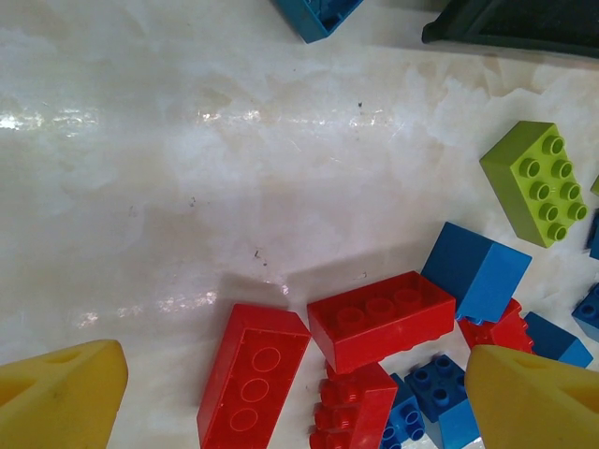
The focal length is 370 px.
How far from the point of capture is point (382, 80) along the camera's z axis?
0.522 feet

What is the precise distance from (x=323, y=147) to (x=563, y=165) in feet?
0.404

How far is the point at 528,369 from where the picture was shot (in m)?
0.077

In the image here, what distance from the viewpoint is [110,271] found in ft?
0.477

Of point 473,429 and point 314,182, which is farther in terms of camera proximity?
point 473,429

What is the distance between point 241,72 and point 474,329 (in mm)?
187

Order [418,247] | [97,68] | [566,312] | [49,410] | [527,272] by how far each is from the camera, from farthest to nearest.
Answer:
[566,312]
[527,272]
[418,247]
[97,68]
[49,410]

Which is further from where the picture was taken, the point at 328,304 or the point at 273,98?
the point at 328,304

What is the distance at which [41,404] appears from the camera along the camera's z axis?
0.065m

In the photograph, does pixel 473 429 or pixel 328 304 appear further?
pixel 473 429

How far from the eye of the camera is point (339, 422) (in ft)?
0.596

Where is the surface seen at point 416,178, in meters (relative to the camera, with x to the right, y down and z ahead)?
(0.061, -0.024, 0.181)

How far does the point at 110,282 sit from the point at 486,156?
18.8 cm

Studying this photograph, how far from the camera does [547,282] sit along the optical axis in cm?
24.3

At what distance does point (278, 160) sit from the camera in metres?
0.155

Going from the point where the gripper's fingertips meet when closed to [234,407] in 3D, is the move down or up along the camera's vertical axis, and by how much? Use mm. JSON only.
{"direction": "down", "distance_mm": 44}

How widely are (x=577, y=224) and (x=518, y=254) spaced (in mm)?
96

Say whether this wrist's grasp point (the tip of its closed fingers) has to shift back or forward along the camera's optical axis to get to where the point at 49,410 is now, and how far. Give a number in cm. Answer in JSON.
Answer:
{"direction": "back", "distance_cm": 2.7}

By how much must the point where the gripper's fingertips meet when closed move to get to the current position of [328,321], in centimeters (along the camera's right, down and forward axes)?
(1.6, 1.0, 7.8)

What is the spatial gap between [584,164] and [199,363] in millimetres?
247

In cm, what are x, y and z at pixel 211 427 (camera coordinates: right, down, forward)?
(-3.6, 8.6, 15.8)

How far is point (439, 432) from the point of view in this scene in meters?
0.205

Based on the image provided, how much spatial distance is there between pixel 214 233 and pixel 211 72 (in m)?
0.063

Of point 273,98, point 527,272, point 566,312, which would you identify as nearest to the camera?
point 273,98

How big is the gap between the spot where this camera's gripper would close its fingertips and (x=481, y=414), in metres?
0.046

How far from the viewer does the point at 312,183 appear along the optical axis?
6.42 inches

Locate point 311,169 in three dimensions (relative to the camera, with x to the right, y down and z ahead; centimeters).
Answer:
(0.8, -2.5, 16.1)
